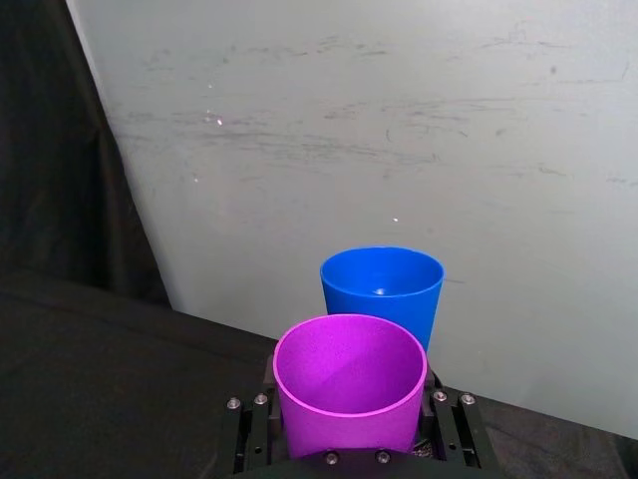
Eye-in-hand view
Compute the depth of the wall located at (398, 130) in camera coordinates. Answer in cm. 54.0cm.
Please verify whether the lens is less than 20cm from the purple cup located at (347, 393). Yes.
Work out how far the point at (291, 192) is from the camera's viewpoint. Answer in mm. 671mm.
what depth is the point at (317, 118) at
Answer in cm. 59.0cm.
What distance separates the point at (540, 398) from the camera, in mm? 614mm.
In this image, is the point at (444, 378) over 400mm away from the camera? Yes.
